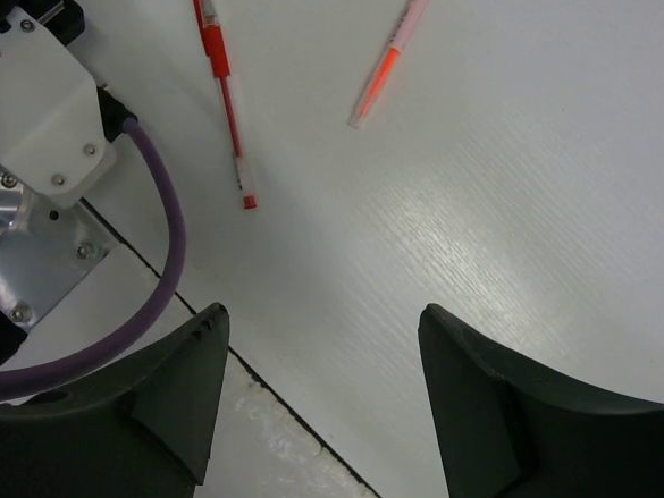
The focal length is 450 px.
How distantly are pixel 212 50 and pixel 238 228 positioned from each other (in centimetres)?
11.0

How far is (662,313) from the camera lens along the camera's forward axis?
294 millimetres

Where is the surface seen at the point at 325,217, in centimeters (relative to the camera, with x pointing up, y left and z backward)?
(2.0, 0.4, -28.6)

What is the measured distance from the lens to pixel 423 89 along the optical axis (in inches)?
10.94

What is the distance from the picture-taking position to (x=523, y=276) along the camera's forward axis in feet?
0.954

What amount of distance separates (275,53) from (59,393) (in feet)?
0.813

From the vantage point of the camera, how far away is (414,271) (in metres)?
0.290

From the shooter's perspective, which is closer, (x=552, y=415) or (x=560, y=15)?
(x=552, y=415)

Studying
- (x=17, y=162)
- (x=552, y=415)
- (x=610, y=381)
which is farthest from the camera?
(x=610, y=381)

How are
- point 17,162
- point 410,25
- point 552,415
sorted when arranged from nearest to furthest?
point 552,415, point 17,162, point 410,25

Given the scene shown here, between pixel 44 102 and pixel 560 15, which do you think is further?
pixel 560 15

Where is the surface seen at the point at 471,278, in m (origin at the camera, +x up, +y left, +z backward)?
(-0.019, -0.091, -0.291)

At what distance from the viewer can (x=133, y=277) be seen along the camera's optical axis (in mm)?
286

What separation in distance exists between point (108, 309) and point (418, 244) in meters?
0.205

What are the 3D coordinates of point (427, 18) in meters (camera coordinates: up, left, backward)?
(0.143, -0.059, -0.273)

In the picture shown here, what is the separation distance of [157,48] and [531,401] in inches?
11.42

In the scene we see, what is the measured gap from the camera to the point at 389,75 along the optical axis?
27.7 cm

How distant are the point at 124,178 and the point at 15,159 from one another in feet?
0.310

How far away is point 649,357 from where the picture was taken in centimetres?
29.7

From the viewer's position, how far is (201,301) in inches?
11.49

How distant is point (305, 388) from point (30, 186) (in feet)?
0.646

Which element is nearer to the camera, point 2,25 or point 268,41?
point 2,25

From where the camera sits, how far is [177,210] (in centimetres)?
27.5
